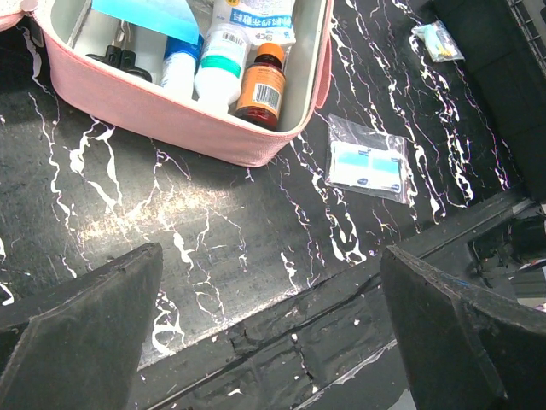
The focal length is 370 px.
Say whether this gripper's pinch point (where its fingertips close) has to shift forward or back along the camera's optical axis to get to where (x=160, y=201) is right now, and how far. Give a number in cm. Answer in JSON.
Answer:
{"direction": "forward", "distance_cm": 19.1}

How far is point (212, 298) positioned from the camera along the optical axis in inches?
13.34

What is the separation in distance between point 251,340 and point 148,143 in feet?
0.686

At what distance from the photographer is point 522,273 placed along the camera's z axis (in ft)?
1.774

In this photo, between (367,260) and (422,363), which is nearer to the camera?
(422,363)

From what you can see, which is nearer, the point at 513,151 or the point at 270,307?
the point at 270,307

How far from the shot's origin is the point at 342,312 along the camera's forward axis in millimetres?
399

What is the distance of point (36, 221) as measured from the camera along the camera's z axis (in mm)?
293

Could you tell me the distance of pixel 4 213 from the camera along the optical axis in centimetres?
28.6

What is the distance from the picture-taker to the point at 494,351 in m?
0.073

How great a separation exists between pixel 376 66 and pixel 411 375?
18.96 inches

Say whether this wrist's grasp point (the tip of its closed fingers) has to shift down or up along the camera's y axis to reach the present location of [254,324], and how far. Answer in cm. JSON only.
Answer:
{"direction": "down", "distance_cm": 9.5}

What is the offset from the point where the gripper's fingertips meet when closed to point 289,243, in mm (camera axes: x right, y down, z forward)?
(19, 21, 238)

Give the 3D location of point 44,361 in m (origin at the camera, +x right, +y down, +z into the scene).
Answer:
(-0.046, 0.032, 0.074)

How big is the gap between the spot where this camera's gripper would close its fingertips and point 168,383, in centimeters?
22.5

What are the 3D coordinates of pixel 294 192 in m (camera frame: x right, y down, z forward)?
(0.024, -0.013, 0.405)

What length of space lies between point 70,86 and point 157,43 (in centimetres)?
10.4

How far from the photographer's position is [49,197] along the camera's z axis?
302 millimetres

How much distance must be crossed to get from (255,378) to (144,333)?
239 mm

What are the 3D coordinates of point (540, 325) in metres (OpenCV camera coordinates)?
(0.051, 0.023, 0.069)

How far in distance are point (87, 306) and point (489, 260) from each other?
1.772 feet

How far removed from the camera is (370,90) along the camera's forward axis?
0.499 metres

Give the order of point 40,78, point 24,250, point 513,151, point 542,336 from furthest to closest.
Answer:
point 513,151
point 40,78
point 24,250
point 542,336

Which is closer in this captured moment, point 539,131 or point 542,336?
point 542,336

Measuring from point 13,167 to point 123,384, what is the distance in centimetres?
25.9

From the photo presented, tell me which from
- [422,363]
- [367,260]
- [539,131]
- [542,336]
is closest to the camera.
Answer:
[542,336]

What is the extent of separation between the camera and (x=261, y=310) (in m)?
0.358
